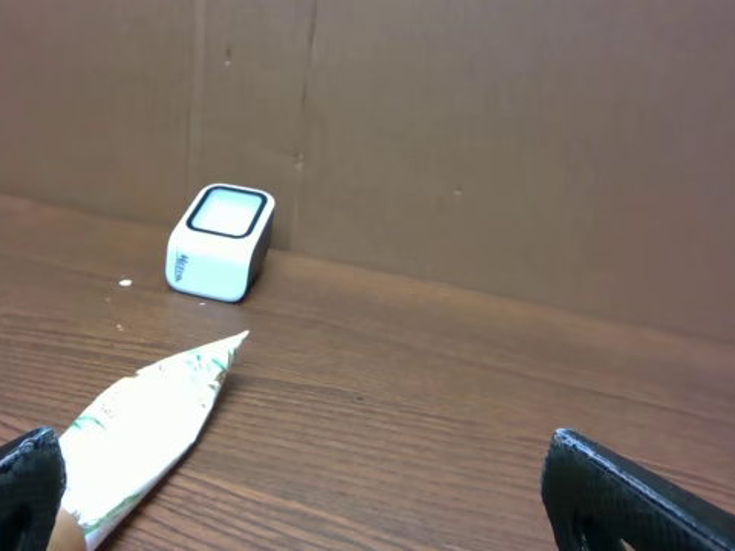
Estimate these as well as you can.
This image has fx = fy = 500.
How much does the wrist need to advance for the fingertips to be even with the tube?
Approximately 15.5 centimeters.
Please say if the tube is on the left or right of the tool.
Left.
